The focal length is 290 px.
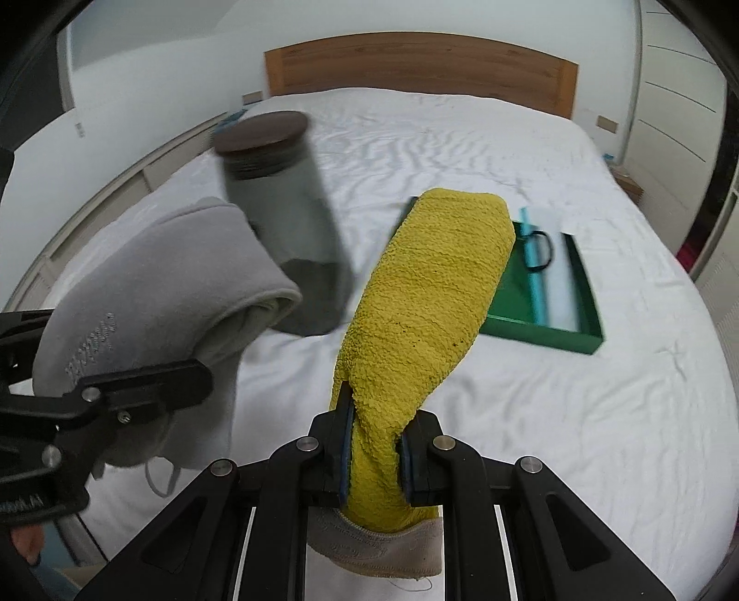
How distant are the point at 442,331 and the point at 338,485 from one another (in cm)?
5.4

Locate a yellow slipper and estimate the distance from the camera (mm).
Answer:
[430, 295], 94 mm

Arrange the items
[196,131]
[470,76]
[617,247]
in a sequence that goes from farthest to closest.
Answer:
[196,131] → [470,76] → [617,247]

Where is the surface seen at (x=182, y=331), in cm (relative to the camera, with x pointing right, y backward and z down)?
(-7.0, -8.7, 0.7)

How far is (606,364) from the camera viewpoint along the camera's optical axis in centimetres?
27.5

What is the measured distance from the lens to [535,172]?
2.118 feet

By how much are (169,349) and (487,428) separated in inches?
10.43

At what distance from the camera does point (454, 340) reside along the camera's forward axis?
88mm

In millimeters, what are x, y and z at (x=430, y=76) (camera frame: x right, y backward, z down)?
(294, -1122, -1267)

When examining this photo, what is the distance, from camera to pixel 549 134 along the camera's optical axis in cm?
81.3

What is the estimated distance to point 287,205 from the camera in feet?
0.886

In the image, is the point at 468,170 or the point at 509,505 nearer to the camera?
the point at 509,505

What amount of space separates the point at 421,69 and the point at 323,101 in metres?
0.582

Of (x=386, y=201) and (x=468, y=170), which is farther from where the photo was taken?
(x=468, y=170)

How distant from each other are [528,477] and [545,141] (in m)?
1.181

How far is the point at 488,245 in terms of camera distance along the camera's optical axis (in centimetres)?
9.7

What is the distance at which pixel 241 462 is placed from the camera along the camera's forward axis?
22.8 centimetres

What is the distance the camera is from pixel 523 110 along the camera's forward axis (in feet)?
3.052
